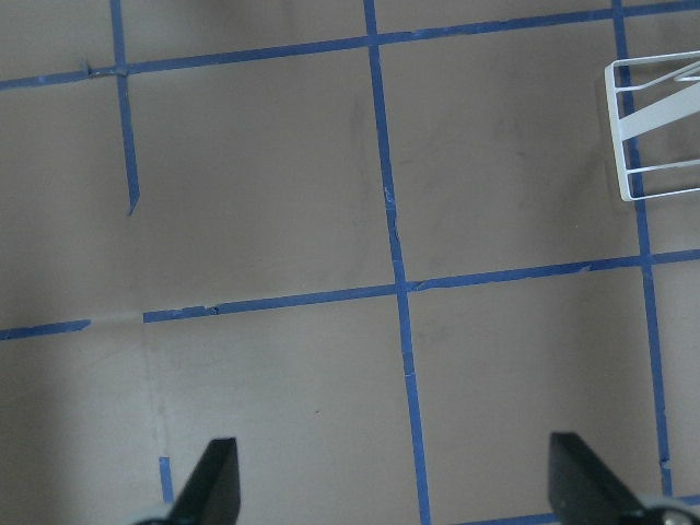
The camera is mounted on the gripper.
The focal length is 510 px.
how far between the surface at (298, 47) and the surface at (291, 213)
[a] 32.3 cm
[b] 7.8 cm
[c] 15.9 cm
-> c
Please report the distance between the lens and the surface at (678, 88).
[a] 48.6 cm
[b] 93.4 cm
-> a
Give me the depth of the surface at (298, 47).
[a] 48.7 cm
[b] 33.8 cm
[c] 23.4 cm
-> a
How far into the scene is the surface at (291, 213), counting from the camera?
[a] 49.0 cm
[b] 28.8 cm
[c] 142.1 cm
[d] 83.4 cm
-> a
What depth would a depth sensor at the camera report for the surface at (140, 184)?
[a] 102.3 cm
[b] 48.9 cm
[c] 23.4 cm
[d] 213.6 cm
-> b
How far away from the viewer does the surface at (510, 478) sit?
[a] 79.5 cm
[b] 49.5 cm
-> b
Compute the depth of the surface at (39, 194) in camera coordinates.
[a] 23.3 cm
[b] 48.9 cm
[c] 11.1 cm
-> b
